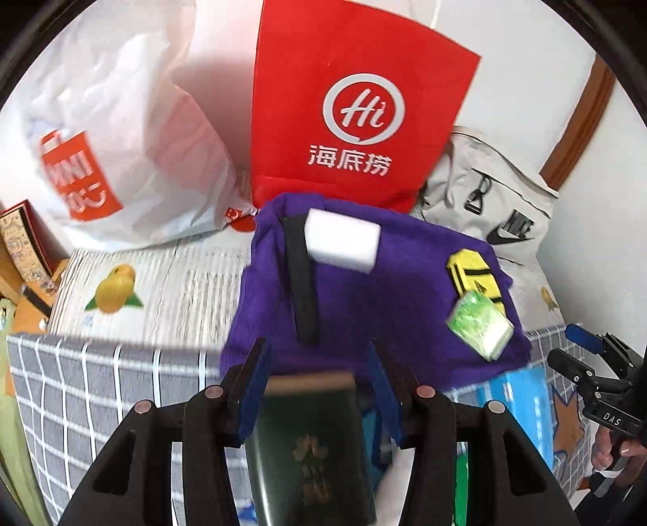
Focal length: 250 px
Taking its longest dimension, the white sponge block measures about 7.9 centimetres.
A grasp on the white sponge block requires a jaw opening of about 5.6 centimetres.
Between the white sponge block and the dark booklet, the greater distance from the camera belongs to the white sponge block.
